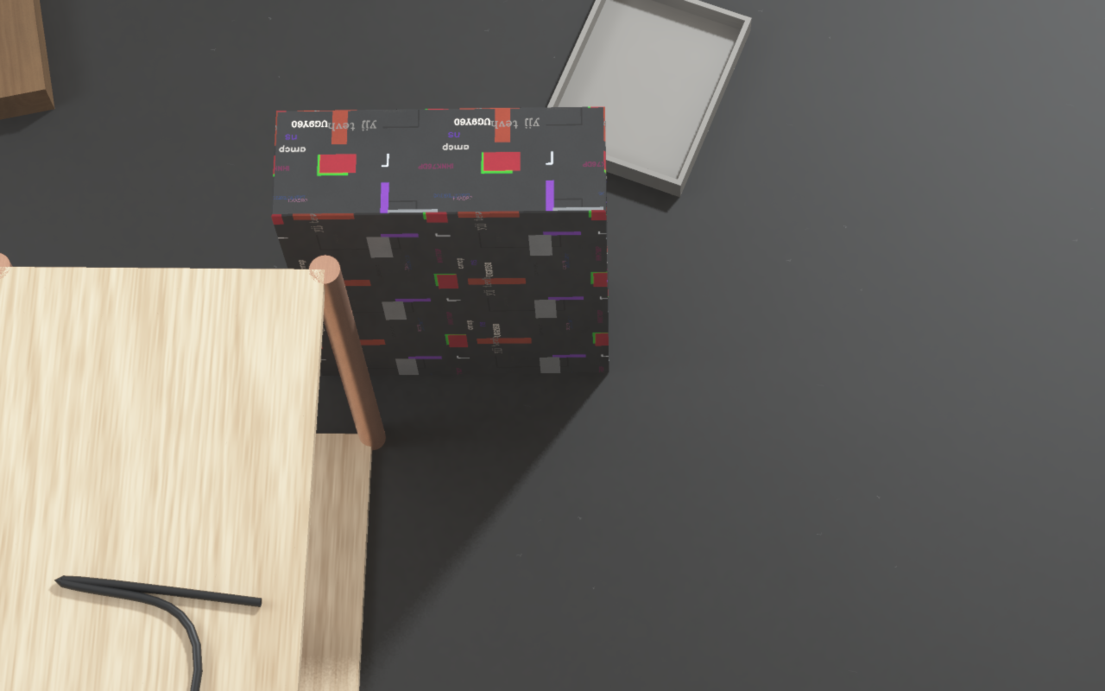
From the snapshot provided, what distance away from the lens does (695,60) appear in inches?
57.03

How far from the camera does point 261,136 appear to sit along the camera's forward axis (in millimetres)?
1440

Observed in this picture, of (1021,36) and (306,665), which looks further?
(1021,36)

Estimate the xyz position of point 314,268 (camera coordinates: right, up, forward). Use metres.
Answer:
(-0.115, 0.037, 1.146)

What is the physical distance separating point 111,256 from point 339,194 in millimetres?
279

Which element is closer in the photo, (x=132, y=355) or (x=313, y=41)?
(x=132, y=355)

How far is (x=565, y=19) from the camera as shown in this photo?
146.5cm

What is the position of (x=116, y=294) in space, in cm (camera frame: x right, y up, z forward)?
(-21.0, 2.5, 114.4)

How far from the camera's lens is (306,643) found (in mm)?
1312

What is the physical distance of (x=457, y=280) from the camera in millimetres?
1253

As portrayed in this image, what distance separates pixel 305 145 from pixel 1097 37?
1.745 ft

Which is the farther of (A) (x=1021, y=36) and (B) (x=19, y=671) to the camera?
(A) (x=1021, y=36)

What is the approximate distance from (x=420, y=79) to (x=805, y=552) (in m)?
0.377

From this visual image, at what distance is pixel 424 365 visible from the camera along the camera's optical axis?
1365 mm

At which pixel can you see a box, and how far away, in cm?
(454, 233), 119.9 cm

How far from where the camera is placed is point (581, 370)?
137.1 cm

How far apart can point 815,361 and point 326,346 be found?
282 mm

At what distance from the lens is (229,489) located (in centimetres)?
110.5
